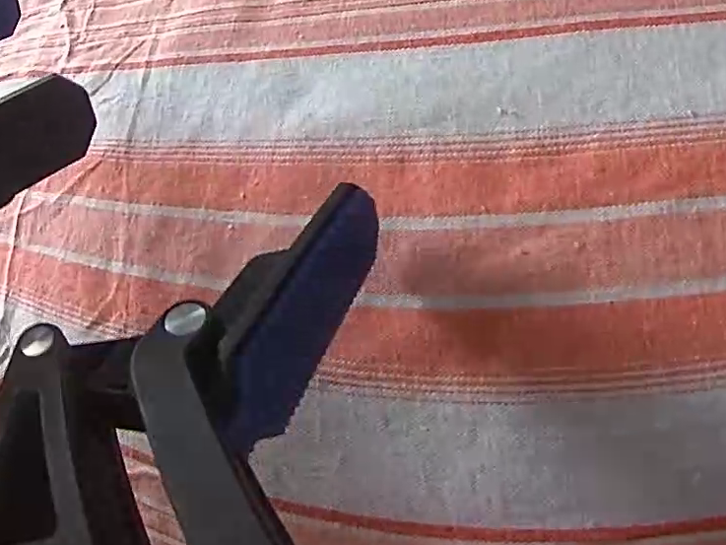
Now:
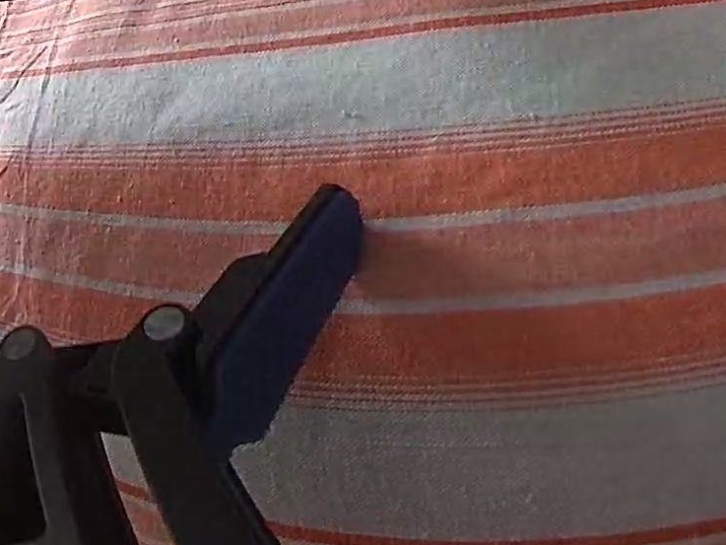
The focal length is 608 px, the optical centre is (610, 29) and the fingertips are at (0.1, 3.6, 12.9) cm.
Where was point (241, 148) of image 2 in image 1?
[387, 145]
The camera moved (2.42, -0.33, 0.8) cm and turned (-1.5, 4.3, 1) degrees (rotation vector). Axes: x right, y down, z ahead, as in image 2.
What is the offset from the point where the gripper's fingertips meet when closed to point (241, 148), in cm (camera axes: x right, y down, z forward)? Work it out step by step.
In image 1: (387, 145)
Lens distortion: too large to triangulate
Depth ≈ 11.9 cm
Right of the camera ≈ -8.5 cm
Down from the camera ≈ 2.7 cm
Offset = (right, down, depth) - fingertips = (-8.5, 2.7, 11.9) - (0.1, 3.6, 12.9) = (-8.6, -0.9, -1.0) cm
Would closing now pinch that exact spot? no
